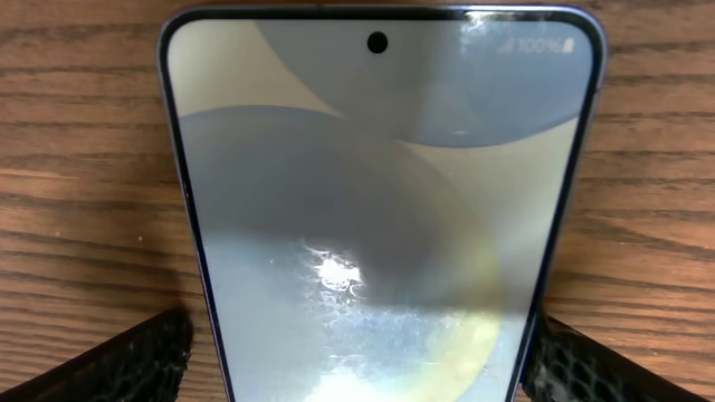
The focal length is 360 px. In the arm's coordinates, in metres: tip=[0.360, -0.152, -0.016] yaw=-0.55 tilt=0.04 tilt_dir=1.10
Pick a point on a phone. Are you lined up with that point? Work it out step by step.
Phone: at (380, 190)
Where the gripper would land: (354, 330)
Error right in the image ≈ 0.004 m
Error up in the image ≈ 0.043 m
Image right, in the arm's axes = (cos(yaw), sin(yaw)) = (cos(-0.55), sin(-0.55)) = (0.853, -0.523)
Image up, in the arm's axes = (-sin(yaw), cos(yaw)) = (0.523, 0.853)
Move = error right × image right + error up × image up = 0.004 × (0.853, -0.523) + 0.043 × (0.523, 0.853) = (0.026, 0.035) m
New position = tip + move = (0.360, -0.152) + (0.026, 0.035) = (0.386, -0.117) m
Distance to move = √(0.026² + 0.035²) = 0.044 m
Lined up (within 0.02 m)? 0.044 ≥ 0.02, so no
